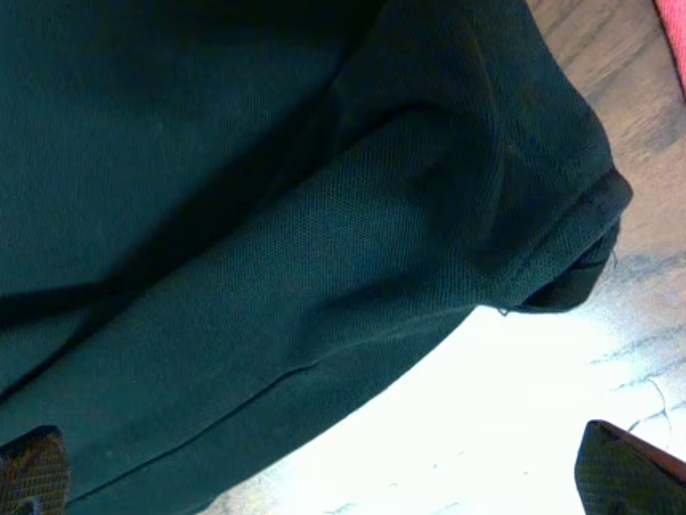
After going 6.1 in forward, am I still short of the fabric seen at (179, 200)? no
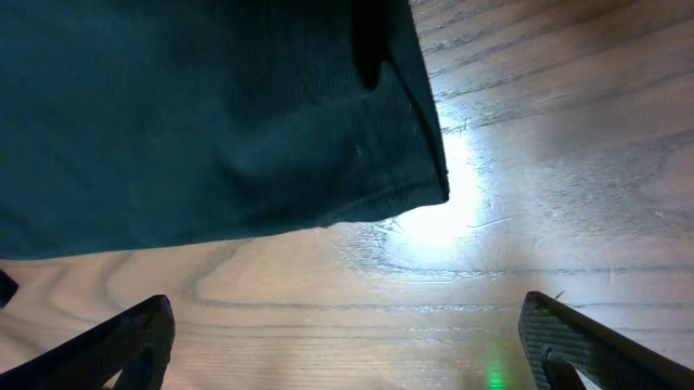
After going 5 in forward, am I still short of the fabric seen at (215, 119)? no
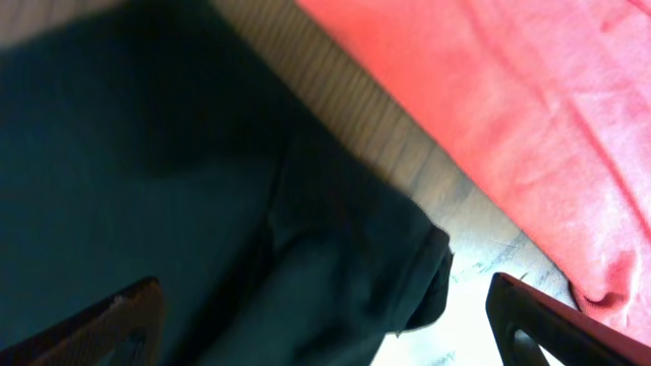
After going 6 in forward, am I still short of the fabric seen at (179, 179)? no
